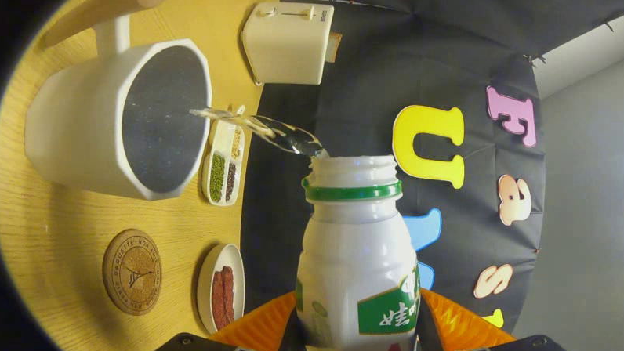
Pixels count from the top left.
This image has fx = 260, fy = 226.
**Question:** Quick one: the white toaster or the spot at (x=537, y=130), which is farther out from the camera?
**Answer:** The spot at (x=537, y=130)

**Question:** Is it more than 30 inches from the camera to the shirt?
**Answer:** Shirt not visible

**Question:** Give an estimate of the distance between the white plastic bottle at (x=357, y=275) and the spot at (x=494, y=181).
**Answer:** 44.0 inches

